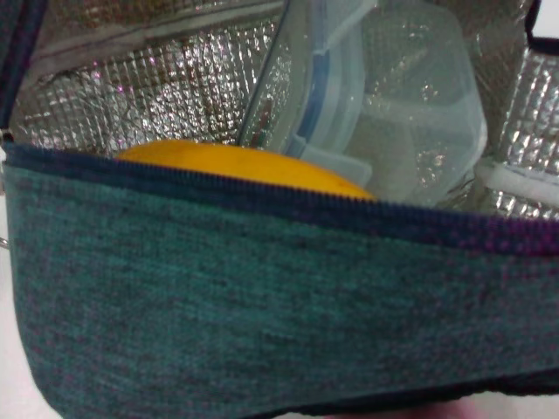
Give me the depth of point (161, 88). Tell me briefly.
27.5 centimeters.
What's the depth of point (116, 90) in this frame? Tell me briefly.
27.2 centimeters, roughly.
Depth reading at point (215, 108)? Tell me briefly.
Close to 27.9 centimeters.
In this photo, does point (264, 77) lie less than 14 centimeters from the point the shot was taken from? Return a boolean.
false
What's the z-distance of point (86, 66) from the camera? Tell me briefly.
Looks like 26.6 centimeters.
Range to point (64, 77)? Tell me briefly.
I'd estimate 26.5 centimeters.
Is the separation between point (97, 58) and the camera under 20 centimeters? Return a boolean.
false
